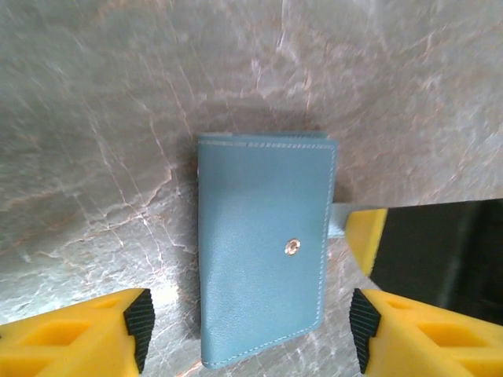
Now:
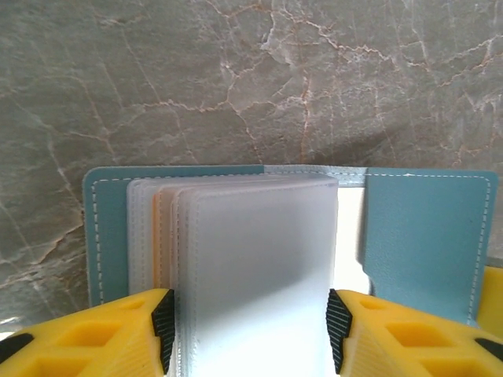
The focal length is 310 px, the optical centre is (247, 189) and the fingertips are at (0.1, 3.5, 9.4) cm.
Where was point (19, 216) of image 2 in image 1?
[134, 173]
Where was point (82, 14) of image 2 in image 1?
[167, 34]
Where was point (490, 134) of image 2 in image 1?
[435, 106]
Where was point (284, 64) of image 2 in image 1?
[291, 61]
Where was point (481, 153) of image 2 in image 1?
[429, 121]
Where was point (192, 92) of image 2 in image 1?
[235, 84]
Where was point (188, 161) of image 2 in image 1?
[233, 132]
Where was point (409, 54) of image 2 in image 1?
[373, 49]
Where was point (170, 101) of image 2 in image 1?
[221, 90]
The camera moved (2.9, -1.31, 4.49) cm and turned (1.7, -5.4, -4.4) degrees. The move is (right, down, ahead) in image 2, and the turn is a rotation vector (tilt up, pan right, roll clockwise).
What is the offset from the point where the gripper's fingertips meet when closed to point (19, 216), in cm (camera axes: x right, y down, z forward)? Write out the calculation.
Same point in image 1: (134, 173)
Lens distortion: small
With the camera's turn undone = (134, 173) rotated by (-1.7, 5.4, 4.4) degrees = (167, 175)
Disparity in x = 167 - 19 = 148 px
Pixels from centre = 167 - 247 = -80 px
Depth = (focal length * move right - pixels from centre * move ahead) / disparity = (310 * 2.9 - (-80) * 4.49) / 148 = (899 - (-359.2)) / 148 = 1258.2 / 148 = 8.5 cm
Right of the camera: about -6.4 cm
Down from the camera: about 0.8 cm
From the fingertips = (right, down, depth) - fingertips = (-6.4, 0.8, 8.5) - (0.1, 3.5, 9.4) = (-6.5, -2.7, -0.9) cm
Would closing now pinch that exact spot? no
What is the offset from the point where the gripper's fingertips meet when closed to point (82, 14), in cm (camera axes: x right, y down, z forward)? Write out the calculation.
Same point in image 1: (167, 34)
Lens distortion: small
With the camera's turn undone = (167, 34) rotated by (-1.7, 5.4, 4.4) degrees = (210, 44)
Disparity in x = 210 - 82 = 128 px
Pixels from centre = 210 - 247 = -37 px
Depth = (focal length * move right - pixels from centre * move ahead) / disparity = (310 * 2.9 - (-37) * 4.49) / 128 = (899 - (-166.13)) / 128 = 1065.13 / 128 = 8.3 cm
Right of the camera = (x - centre x) * depth / focal length = (82 - 247) * 8.3 / 310 = -4.4 cm
Down from the camera = (y - centre y) * depth / focal length = (14 - 189) * 8.3 / 310 = -4.7 cm
From the fingertips = (right, down, depth) - fingertips = (-4.4, -4.7, 8.3) - (0.1, 3.5, 9.4) = (-4.5, -8.2, -1.1) cm
Would closing now pinch that exact spot? no
